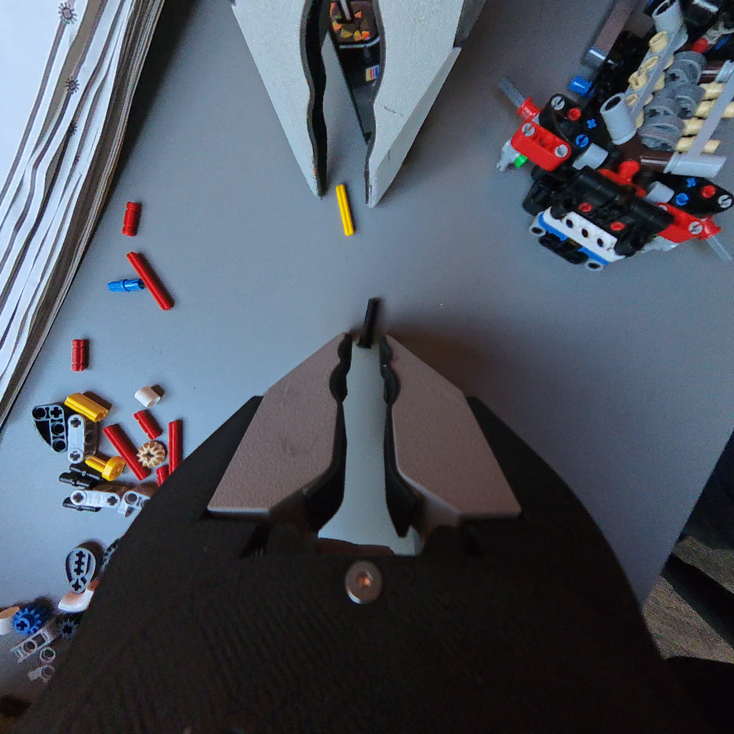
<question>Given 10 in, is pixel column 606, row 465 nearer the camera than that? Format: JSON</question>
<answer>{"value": true}</answer>
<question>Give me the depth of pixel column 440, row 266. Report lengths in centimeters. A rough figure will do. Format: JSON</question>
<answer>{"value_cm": 15}</answer>
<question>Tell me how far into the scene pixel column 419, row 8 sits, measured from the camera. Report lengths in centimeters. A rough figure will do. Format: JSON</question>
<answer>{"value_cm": 9}</answer>
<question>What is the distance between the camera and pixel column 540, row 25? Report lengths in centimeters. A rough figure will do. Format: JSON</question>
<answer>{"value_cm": 15}</answer>
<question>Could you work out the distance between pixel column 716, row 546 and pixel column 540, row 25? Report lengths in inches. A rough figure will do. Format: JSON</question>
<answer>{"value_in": 17}</answer>
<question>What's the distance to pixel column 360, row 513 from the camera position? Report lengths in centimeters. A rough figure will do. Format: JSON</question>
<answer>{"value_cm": 16}</answer>
